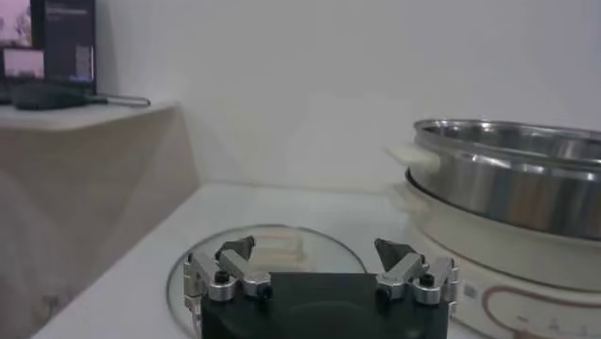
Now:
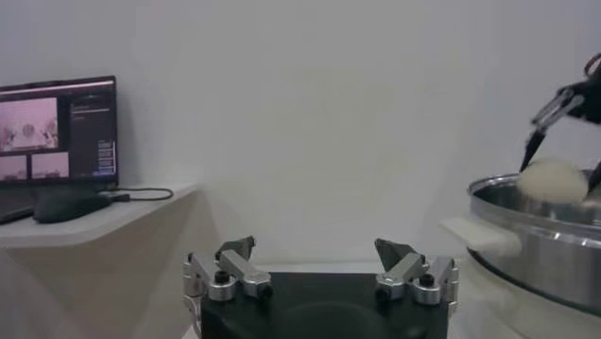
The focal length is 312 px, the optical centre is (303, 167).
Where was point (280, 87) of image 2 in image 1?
[264, 14]
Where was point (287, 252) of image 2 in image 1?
[256, 175]
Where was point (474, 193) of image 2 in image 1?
[420, 128]
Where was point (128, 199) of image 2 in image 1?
[106, 102]
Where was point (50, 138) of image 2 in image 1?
[23, 35]
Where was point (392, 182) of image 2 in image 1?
[359, 121]
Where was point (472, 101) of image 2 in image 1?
[444, 53]
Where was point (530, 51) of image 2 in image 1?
[505, 11]
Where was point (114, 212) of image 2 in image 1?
[93, 110]
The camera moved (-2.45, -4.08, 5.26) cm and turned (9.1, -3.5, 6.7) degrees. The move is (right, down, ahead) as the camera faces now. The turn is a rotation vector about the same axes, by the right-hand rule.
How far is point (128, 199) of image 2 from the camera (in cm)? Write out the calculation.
Same point in image 1: (106, 102)
Lens distortion: small
With the camera's turn undone = (106, 102) rotated by (-9.1, 3.5, -6.7) degrees = (131, 175)
Disparity in y = 175 - 199 = -24 px
Pixels from centre = 175 - 167 = 8 px
Depth = (focal length · move down - pixels from centre · move ahead) / disparity = (312 · (-4.08) - 8 · 5.26) / (-24) = (-1272.96 - 42.08) / (-24) = -1315.04 / (-24) = 54.8 cm
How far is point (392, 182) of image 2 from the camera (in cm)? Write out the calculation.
Same point in image 1: (359, 121)
Lens distortion: small
With the camera's turn undone = (359, 121) rotated by (-9.1, 3.5, -6.7) degrees = (375, 163)
Disparity in y = 163 - 182 = -19 px
Pixels from centre = 163 - 167 = -4 px
Depth = (focal length · move down - pixels from centre · move ahead) / disparity = (312 · (-4.08) - (-4) · 5.26) / (-19) = (-1272.96 - (-21.04)) / (-19) = -1251.92 / (-19) = 65.9 cm
